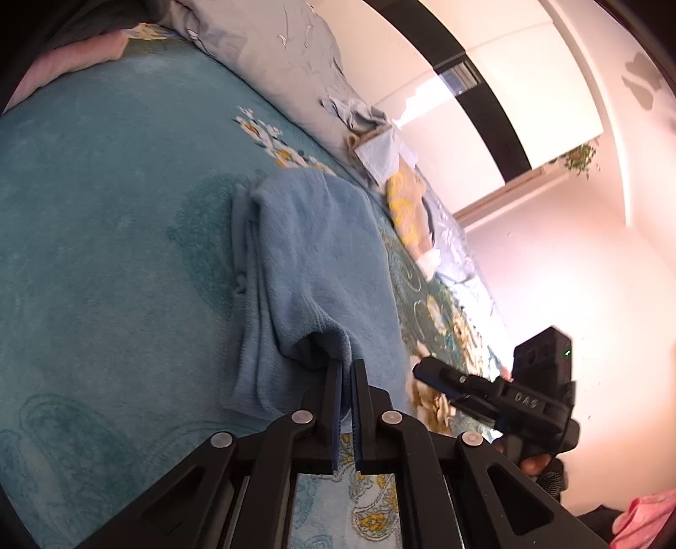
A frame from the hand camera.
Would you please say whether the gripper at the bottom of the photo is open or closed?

The gripper looks closed or nearly closed, with its two jaws close together.

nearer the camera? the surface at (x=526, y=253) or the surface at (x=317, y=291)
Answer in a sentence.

Between the surface at (x=317, y=291) and the surface at (x=526, y=253), the nearer to the camera turns out to be the surface at (x=317, y=291).

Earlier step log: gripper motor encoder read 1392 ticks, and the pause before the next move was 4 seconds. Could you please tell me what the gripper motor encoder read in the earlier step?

The gripper motor encoder read 1392 ticks.

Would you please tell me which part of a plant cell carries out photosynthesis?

The chloroplast

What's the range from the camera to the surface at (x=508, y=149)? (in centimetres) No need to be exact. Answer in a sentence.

In camera coordinates, the surface at (x=508, y=149) has a depth of 139 centimeters.

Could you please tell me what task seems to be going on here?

A blue cloth seems to be getting folded or handled on a patterned bedspread.

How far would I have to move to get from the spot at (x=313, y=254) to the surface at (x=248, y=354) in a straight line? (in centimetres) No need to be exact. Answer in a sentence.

From the spot at (x=313, y=254) to the surface at (x=248, y=354) it is 8 centimeters.

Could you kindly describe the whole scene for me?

A black two-jaw gripper reaches over a folded blue cloth lying on a teal surface with floral and paisley patterns. Another black device marked DAS is on the right with part of a hand by it, and rumpled pale bedding lies further back. Behind that are glossy white panels with a dark band and a pale wall, all seen at a tilt.

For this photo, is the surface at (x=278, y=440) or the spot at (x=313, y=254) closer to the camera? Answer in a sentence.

Of the two, the surface at (x=278, y=440) and the spot at (x=313, y=254), the one nearest the camera is the surface at (x=278, y=440).

